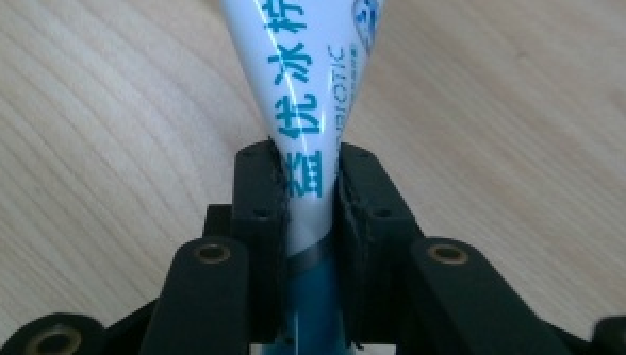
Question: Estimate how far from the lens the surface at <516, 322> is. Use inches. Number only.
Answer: 2.3

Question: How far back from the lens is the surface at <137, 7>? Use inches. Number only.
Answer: 6.6

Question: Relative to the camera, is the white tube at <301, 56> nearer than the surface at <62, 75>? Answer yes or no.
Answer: Yes.

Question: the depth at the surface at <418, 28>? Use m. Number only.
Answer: 0.179

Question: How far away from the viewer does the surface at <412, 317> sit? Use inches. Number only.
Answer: 2.9

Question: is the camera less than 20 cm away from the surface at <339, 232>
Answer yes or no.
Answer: Yes.

